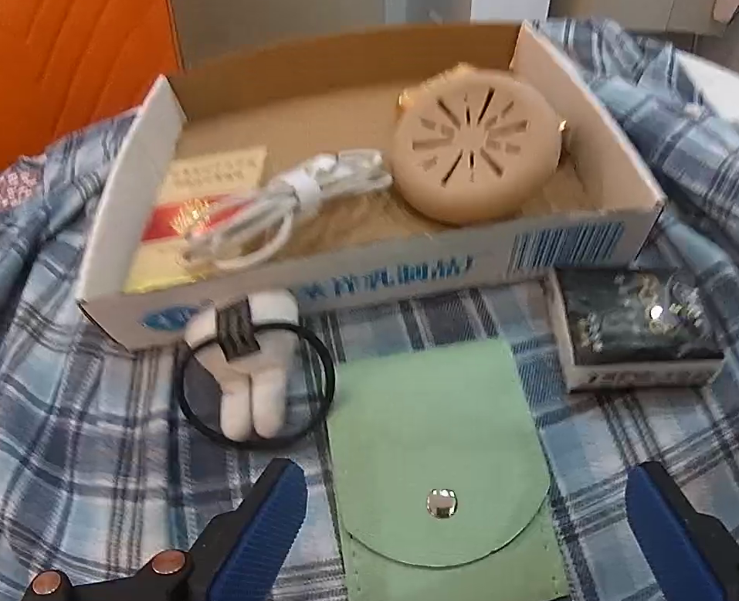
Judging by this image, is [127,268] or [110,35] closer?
[127,268]

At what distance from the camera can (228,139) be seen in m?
0.275

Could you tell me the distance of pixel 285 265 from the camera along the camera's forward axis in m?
0.163

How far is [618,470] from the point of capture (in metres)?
0.142

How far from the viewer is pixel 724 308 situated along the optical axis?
167 mm

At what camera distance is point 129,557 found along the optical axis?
0.457 ft

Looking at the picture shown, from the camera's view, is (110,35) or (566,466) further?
(110,35)

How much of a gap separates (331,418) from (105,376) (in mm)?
111

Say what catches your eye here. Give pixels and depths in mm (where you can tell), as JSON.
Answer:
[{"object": "green snap-flap pouch", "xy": [442, 487], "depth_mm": 142}, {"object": "open cardboard box", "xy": [588, 232], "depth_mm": 169}, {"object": "blue plaid shirt", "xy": [40, 440]}, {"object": "dark tissue pack", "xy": [635, 332], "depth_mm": 149}]

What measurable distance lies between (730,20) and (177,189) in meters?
1.811

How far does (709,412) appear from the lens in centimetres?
14.7

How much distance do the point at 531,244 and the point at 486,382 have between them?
5.6 cm

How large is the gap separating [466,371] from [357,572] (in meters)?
0.079

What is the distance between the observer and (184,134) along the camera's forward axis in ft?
0.939

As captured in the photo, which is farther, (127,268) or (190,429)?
(127,268)

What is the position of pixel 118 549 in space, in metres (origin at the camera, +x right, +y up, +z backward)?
(-0.099, -0.088, -0.142)

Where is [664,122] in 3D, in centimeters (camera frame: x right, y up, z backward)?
(15.9, 10.5, -21.6)

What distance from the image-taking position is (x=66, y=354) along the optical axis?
0.199 m
